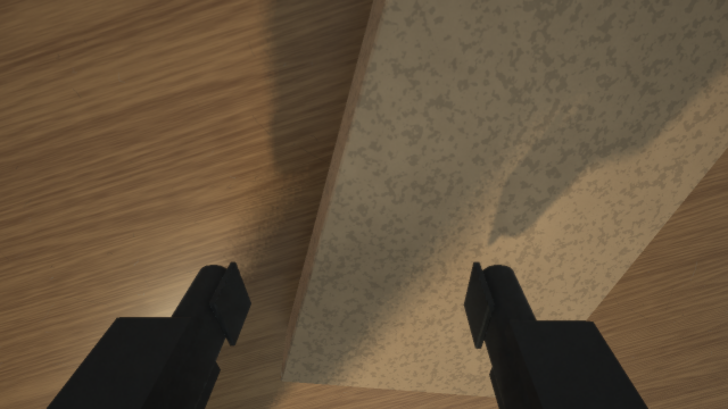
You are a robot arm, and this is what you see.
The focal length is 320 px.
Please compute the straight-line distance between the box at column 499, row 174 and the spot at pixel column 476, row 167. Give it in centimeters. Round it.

about 1 centimeter

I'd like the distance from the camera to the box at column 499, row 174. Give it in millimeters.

about 114 millimeters

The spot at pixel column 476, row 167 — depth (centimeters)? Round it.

about 11 centimeters

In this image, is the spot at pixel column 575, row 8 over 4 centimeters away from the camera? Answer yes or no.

yes

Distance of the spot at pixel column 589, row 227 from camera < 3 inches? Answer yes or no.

no

